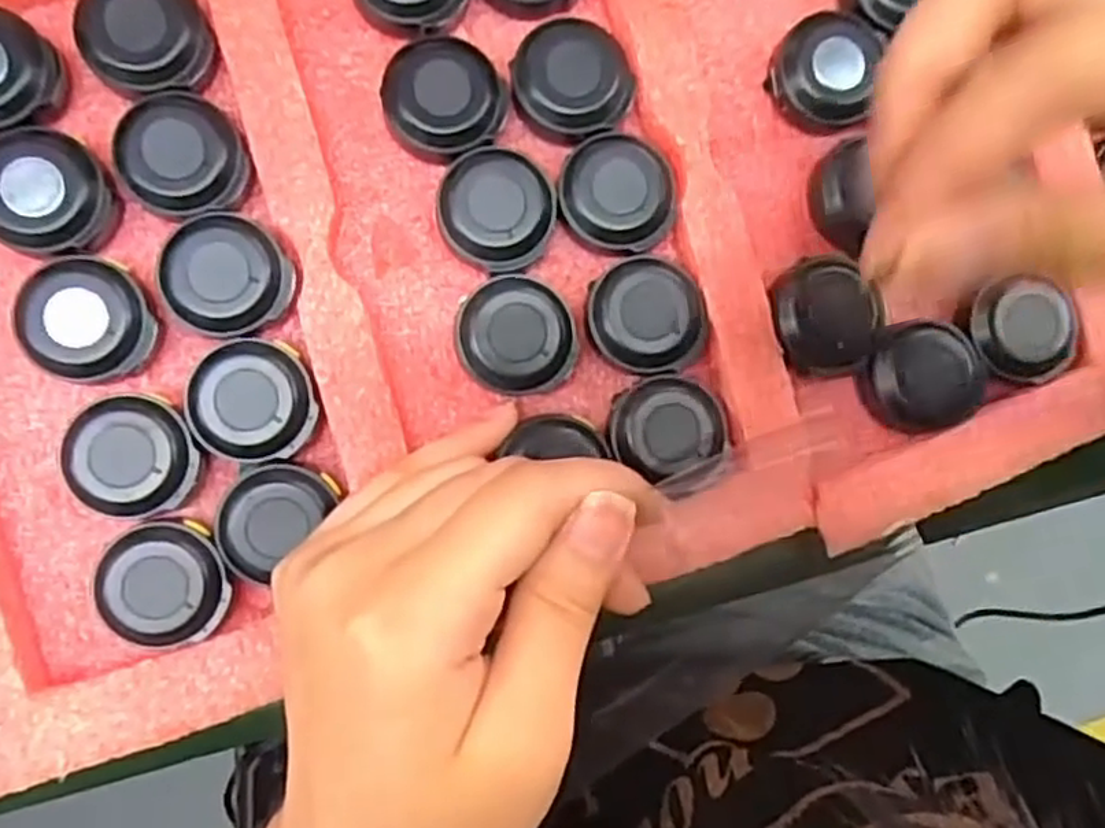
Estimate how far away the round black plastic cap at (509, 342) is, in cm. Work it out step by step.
Edge pixels: (455, 335), (577, 335)
Actual size: about 3.0 cm
Apparent size = 577 - 455 = 122 px
Focal length: about 870 px
Distance = focal length * actual size / apparent size = 870 * 3.0 / 122 = 21.4 cm
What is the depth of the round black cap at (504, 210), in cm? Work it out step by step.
Edge pixels: (496, 147), (496, 273)
Actual size: about 3.2 cm
Apparent size = 273 - 147 = 126 px
Distance = focal length * actual size / apparent size = 870 * 3.2 / 126 = 22.1 cm
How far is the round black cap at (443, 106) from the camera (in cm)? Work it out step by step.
Edge pixels: (380, 98), (507, 98)
Actual size: about 3.2 cm
Apparent size = 507 - 380 = 127 px
Distance = focal length * actual size / apparent size = 870 * 3.2 / 127 = 21.9 cm
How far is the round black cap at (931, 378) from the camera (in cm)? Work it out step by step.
Edge pixels: (856, 378), (989, 378)
Actual size: about 3.4 cm
Apparent size = 989 - 856 = 133 px
Distance = focal length * actual size / apparent size = 870 * 3.4 / 133 = 22.2 cm
